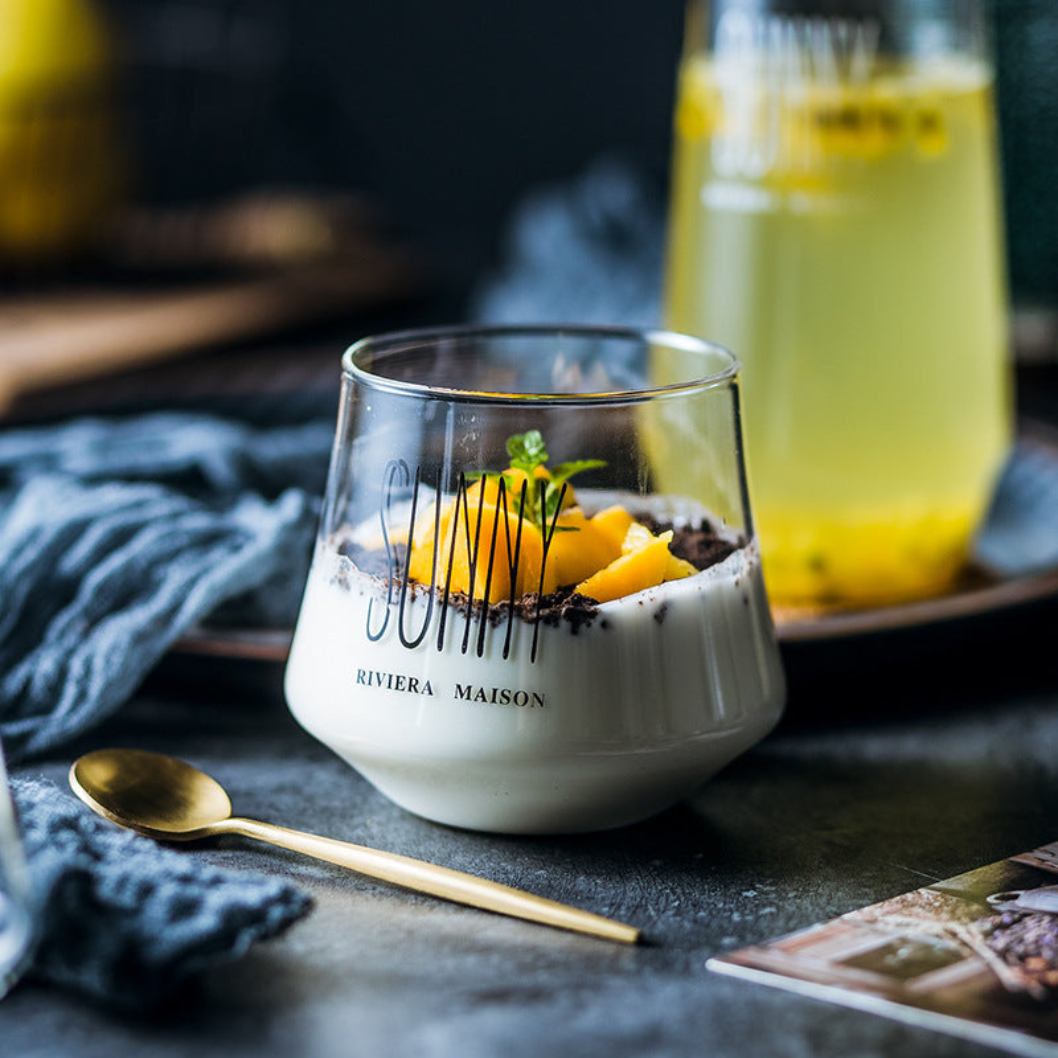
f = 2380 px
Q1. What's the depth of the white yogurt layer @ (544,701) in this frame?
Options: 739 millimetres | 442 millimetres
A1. 442 millimetres

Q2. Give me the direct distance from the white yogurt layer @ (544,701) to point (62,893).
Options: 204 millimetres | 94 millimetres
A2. 94 millimetres

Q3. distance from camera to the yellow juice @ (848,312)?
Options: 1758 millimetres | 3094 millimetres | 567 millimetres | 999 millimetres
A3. 567 millimetres

